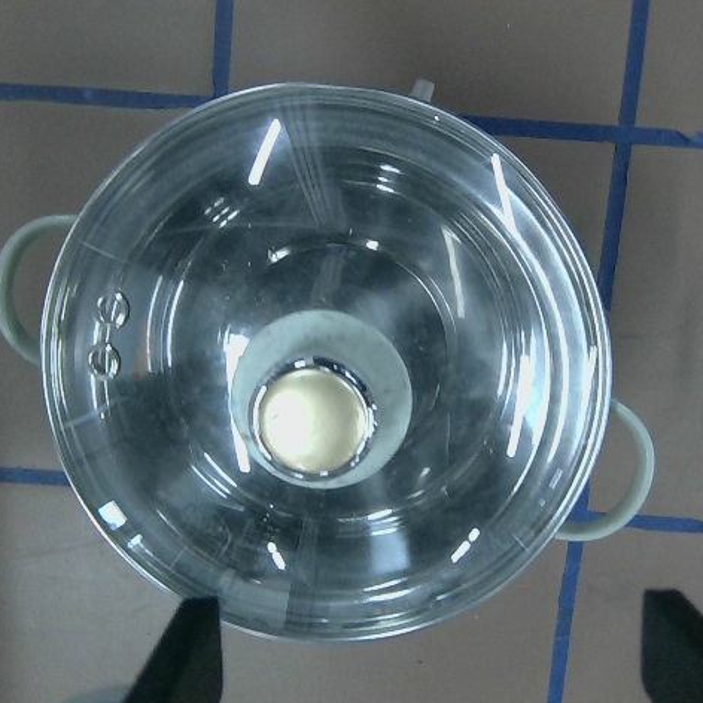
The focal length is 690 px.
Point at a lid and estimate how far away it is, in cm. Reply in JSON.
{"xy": [328, 361], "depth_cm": 24.0}
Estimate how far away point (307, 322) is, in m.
0.25
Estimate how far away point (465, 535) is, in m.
0.32
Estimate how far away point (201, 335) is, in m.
0.32
